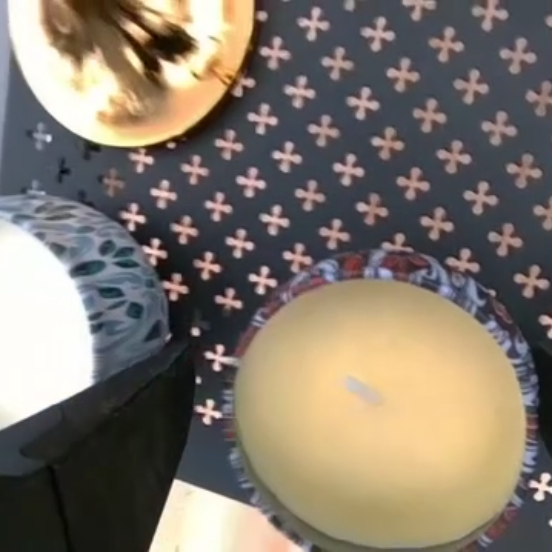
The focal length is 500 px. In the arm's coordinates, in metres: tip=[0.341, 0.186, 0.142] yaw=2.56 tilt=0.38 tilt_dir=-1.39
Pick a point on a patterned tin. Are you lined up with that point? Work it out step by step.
Patterned tin: pixel (362, 406)
Where the gripper would land: (366, 366)
Error right in the picture: about 0.002 m
Error up in the picture: about -0.003 m
Picture right, in the arm's axes = (cos(yaw), sin(yaw)) = (cos(2.56), sin(2.56)) = (-0.836, 0.549)
Picture up, in the arm's axes = (-sin(yaw), cos(yaw)) = (-0.549, -0.836)
Move = error right * picture right + error up * picture up = 0.002 * (-0.836, 0.549) + (-0.003) * (-0.549, -0.836) = (0.000, 0.004) m
Target = tip + move = (0.341, 0.186) + (0.000, 0.004) = (0.341, 0.190) m
Distance to move = sqrt(0.000^2 + 0.004^2) = 0.004 m
Lined up (within 0.02 m)? 0.004 < 0.02, so yes
